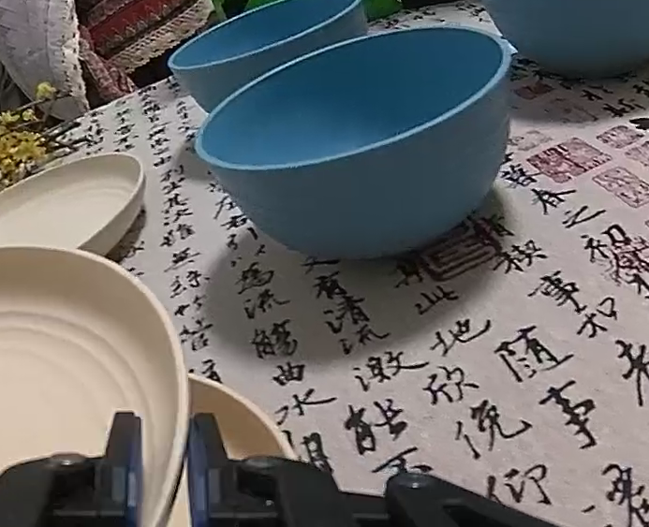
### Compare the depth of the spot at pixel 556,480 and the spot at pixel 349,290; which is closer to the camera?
The spot at pixel 556,480

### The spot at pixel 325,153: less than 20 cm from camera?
No

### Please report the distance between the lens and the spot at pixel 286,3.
Roughly 55 cm

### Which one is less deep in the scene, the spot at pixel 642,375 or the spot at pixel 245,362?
The spot at pixel 642,375

